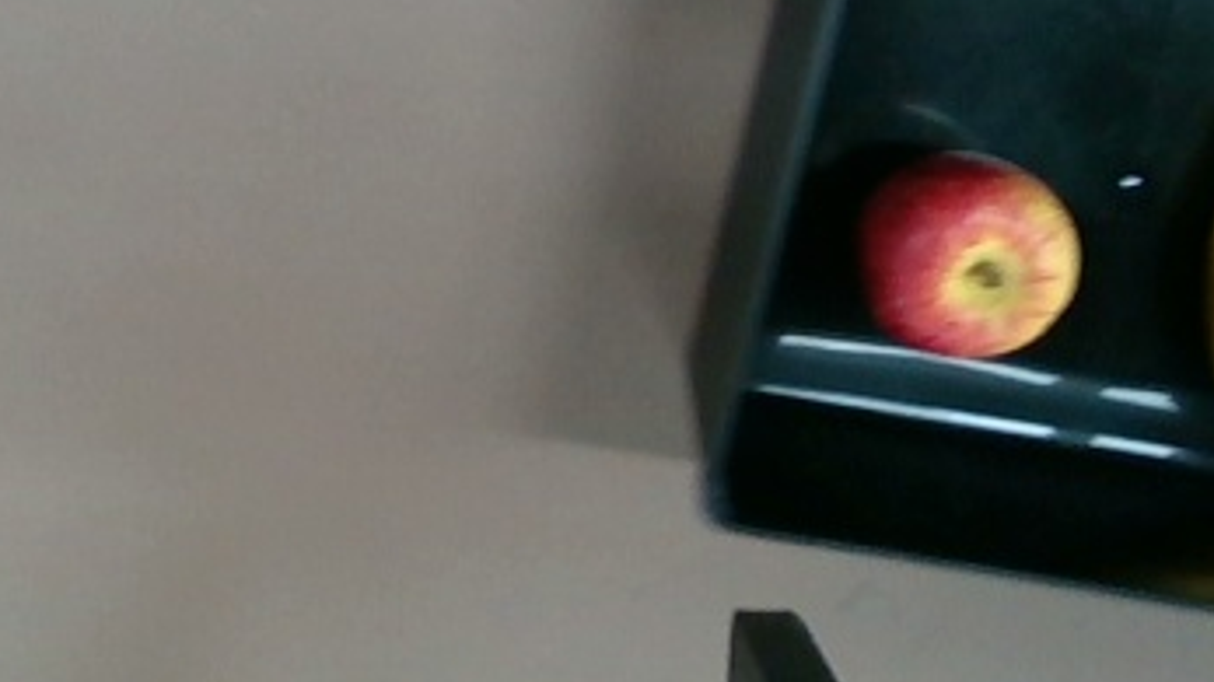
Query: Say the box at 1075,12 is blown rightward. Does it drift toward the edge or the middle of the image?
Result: the edge
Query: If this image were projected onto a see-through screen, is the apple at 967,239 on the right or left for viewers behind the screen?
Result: left
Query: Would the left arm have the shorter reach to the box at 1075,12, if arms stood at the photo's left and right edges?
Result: no
